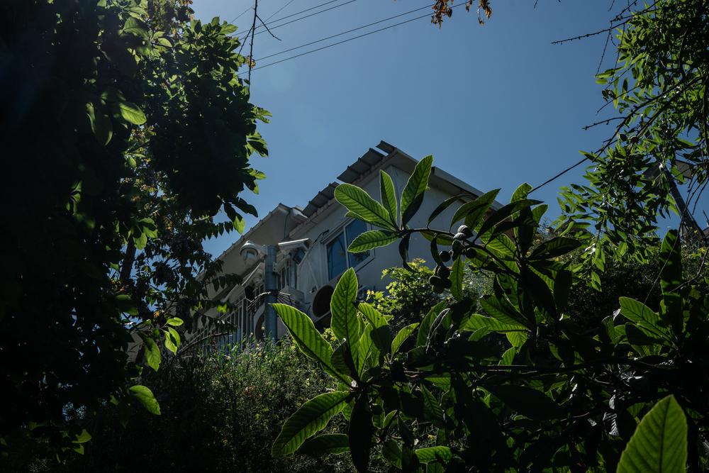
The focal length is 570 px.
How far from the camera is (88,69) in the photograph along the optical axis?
11.2 feet

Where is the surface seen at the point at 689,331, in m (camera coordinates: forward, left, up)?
(1.71, -1.01, -0.29)

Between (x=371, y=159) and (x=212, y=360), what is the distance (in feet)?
21.7

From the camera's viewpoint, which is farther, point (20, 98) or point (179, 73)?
point (179, 73)

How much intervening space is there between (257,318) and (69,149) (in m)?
9.20

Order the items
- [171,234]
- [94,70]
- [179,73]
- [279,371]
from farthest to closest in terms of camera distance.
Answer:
[171,234]
[279,371]
[179,73]
[94,70]

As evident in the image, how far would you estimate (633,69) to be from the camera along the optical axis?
3945 mm

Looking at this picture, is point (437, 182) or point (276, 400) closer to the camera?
point (276, 400)

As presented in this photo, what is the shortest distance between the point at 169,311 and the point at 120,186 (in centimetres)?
389

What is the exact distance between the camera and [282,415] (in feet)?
17.9

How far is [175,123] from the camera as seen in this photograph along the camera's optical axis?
4.59 metres

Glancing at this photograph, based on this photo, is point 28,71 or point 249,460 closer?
point 28,71

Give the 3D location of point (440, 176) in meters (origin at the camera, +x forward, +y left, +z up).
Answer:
(11.80, -1.78, 1.23)

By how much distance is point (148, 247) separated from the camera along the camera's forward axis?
7406 mm

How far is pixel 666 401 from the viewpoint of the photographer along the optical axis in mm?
676

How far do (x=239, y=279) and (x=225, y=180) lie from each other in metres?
2.87

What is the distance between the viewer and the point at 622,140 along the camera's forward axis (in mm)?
3115

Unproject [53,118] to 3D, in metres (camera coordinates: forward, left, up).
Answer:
(2.94, 1.55, 0.61)

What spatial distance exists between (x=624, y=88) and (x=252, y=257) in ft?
25.0

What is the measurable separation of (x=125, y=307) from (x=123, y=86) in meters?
1.50

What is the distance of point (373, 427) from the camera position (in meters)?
1.77

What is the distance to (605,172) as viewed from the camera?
3.48 meters

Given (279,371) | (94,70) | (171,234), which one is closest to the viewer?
(94,70)
